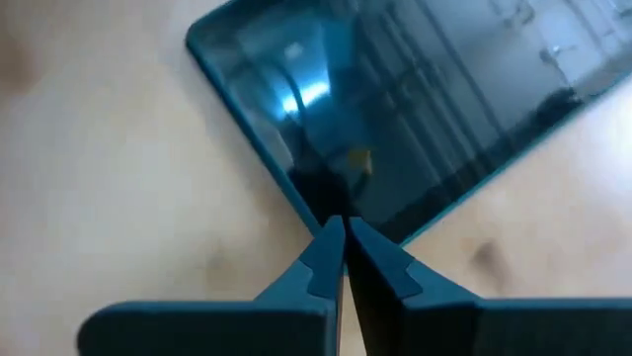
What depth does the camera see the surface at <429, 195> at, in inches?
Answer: 4.4
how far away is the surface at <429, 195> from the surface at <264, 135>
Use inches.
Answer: 2.4
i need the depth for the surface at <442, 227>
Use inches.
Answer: 4.4
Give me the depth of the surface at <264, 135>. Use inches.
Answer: 4.2
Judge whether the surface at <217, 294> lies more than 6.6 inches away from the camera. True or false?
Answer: False.
